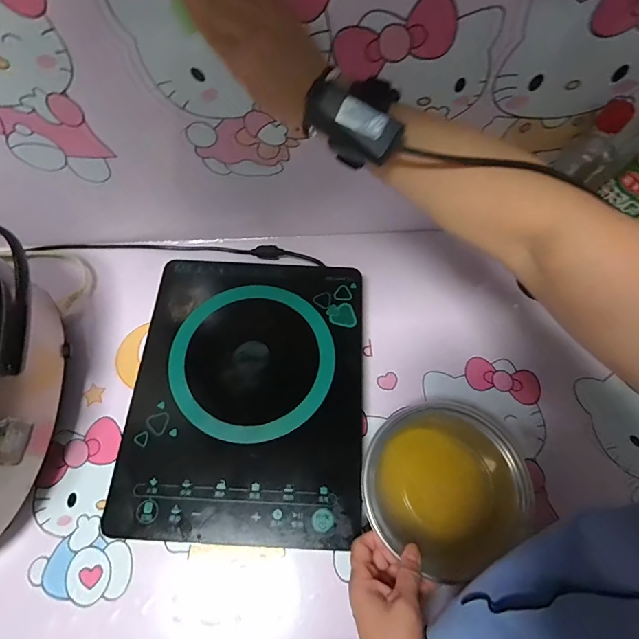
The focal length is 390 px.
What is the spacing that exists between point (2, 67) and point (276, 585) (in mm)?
592

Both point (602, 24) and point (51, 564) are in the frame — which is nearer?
point (602, 24)

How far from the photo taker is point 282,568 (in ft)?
1.466

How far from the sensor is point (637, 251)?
23.4 cm

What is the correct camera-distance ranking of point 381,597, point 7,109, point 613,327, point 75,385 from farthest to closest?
point 75,385 > point 7,109 > point 381,597 > point 613,327

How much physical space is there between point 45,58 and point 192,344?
0.318m

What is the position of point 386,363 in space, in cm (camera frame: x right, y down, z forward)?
(9.2, 6.0, 54.1)

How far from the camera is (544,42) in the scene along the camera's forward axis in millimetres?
439

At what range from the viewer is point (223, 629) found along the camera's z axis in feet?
1.370

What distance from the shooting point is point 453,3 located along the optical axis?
337mm

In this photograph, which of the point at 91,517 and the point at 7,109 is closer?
the point at 7,109

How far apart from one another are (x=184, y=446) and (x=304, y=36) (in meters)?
0.432

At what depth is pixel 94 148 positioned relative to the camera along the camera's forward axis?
0.453 metres

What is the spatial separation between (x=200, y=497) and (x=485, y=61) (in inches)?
21.28

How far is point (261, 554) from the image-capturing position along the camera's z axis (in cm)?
44.8

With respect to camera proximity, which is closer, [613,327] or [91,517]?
[613,327]

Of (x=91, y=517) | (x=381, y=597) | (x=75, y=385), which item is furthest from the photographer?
(x=75, y=385)

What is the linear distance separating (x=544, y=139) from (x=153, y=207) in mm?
527

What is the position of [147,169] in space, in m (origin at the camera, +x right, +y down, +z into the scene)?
(-0.230, -0.200, 0.524)

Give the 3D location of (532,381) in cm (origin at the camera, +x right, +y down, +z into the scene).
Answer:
(28.6, 8.3, 52.7)

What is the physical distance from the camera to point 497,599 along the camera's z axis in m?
0.249

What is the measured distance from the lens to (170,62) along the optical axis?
372mm

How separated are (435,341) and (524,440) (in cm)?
16.5
